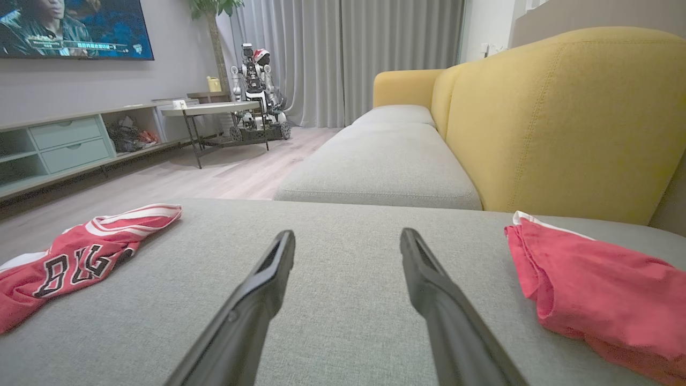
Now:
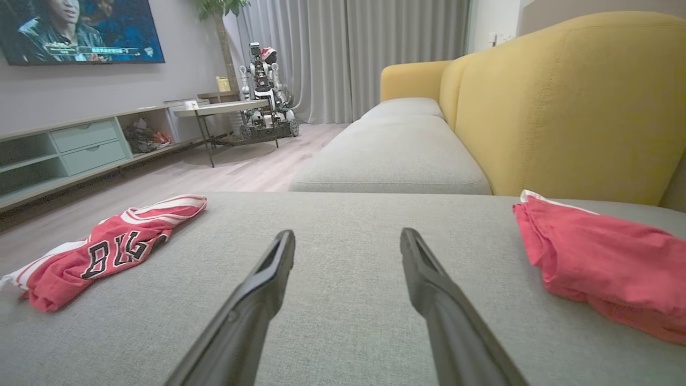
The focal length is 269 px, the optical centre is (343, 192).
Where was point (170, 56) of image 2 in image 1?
[159, 54]
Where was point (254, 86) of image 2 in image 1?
[246, 87]
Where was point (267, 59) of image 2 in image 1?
[260, 60]
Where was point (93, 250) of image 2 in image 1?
[50, 264]
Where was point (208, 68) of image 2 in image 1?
[199, 67]
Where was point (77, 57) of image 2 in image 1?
[62, 51]
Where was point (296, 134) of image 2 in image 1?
[287, 137]
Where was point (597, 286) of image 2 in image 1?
[596, 326]
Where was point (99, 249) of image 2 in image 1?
[57, 264]
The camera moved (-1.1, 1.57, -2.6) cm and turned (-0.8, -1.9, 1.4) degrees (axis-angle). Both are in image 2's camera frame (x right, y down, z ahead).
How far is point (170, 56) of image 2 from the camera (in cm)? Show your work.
Same point in image 1: (159, 54)
Lens distortion: small
Corrected for the turn = (159, 54) rotated by (0.8, 1.9, -1.4) degrees = (167, 57)
Shift in x = 167 - 170 = -3 px, too small to triangulate
Depth by eye: about 254.1 cm
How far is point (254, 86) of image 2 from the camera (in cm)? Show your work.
Same point in image 1: (246, 87)
Lens distortion: small
Corrected for the turn = (246, 87) rotated by (0.8, 1.9, -1.4) degrees = (253, 86)
Shift in x = 253 - 254 = -1 px, too small to triangulate
Depth by eye: about 280.3 cm
